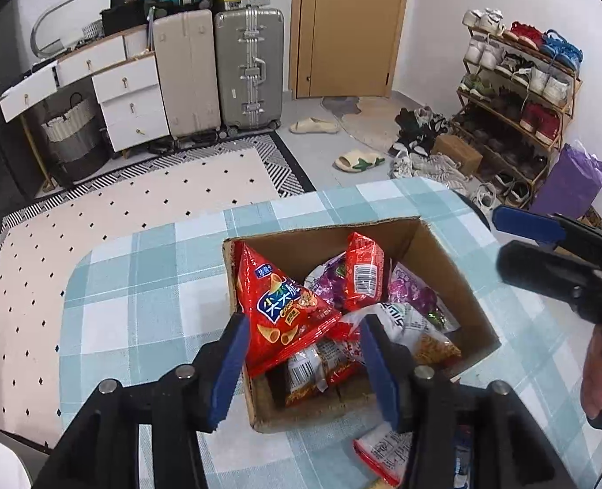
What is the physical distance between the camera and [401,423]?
2.41 inches

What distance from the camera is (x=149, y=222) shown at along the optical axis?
1059 mm

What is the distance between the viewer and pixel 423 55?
168.8 centimetres

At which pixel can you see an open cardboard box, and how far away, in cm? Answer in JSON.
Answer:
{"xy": [326, 236], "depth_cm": 26.5}

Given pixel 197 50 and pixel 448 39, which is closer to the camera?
pixel 197 50

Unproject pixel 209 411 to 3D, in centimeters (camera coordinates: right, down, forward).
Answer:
(-2.6, 4.7, 6.4)

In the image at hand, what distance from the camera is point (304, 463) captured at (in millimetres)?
204

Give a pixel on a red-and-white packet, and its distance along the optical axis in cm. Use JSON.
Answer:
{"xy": [383, 452], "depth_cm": 19.1}

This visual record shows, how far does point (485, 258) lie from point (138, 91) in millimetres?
1612

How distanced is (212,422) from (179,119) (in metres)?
1.62

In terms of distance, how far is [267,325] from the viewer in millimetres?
209

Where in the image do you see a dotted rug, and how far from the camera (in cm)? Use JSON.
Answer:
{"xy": [114, 218], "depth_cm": 106.3}

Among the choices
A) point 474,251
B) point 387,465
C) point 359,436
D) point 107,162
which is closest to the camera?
point 387,465

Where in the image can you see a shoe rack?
(521, 95)

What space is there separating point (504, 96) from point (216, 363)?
182.6 centimetres

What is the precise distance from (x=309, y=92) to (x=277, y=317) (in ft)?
7.12

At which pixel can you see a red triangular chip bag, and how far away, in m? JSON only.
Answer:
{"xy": [278, 315], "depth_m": 0.211}

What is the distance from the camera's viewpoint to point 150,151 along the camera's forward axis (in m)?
1.39

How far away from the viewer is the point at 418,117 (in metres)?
1.62

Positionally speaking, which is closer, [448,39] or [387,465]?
[387,465]

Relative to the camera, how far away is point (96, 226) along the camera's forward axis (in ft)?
3.37

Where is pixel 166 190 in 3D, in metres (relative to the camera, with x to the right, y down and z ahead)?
(-0.659, -0.268, 1.197)

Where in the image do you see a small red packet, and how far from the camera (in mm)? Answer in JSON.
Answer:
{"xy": [364, 267], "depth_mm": 260}
